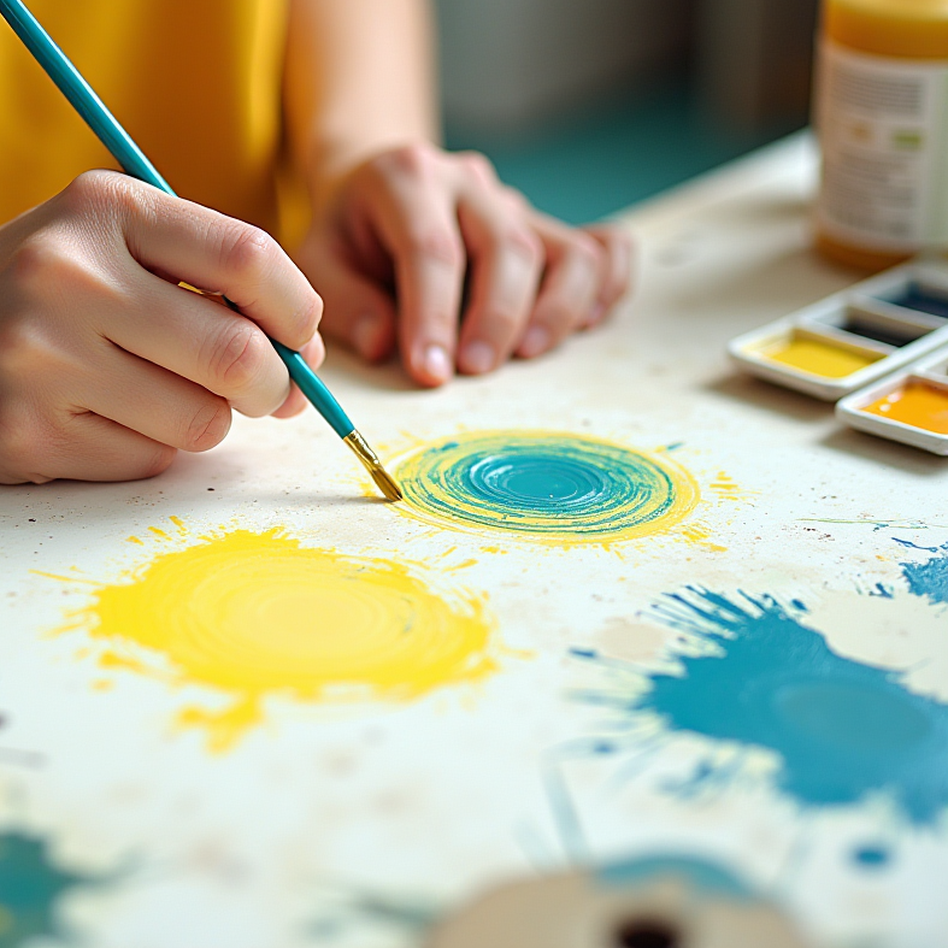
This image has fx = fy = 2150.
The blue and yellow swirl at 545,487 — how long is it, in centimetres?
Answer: 6.7 centimetres
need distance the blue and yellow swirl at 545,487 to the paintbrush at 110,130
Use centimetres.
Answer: 12.3 centimetres
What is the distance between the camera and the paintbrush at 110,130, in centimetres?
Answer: 46.8 centimetres
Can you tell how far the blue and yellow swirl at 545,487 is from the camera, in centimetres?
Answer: 47.1 centimetres
